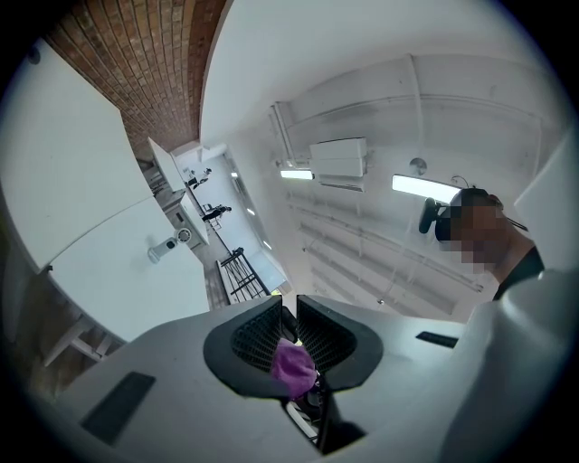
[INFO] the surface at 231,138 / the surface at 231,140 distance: 5 centimeters
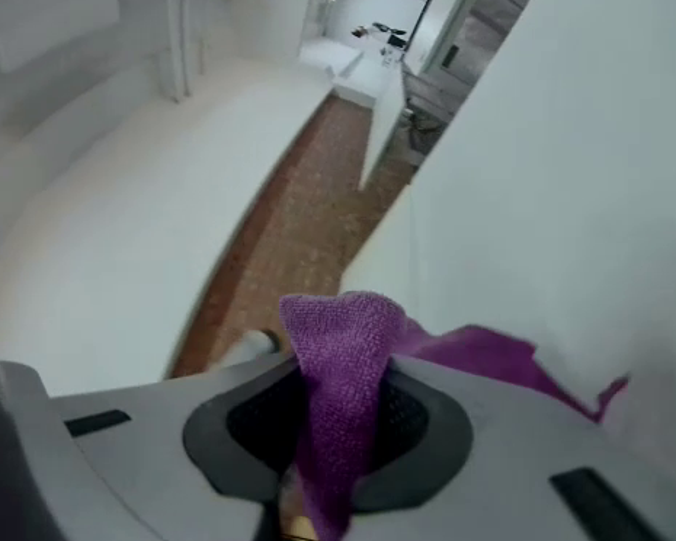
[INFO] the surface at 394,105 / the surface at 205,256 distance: 133 centimeters
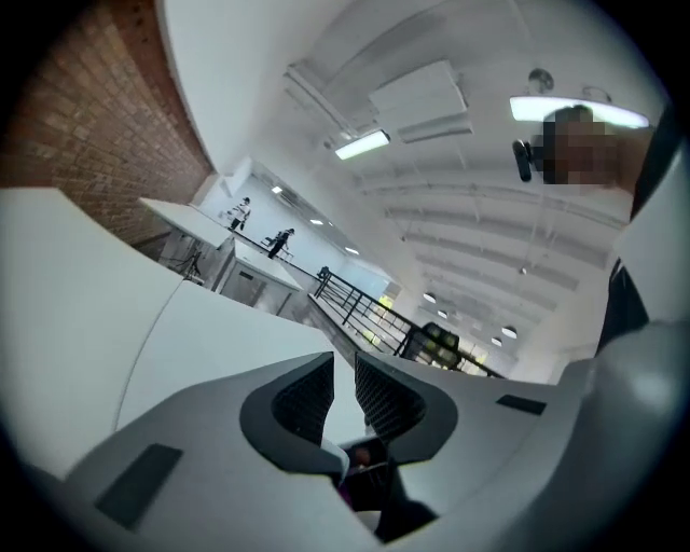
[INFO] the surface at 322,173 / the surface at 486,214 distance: 366 centimeters
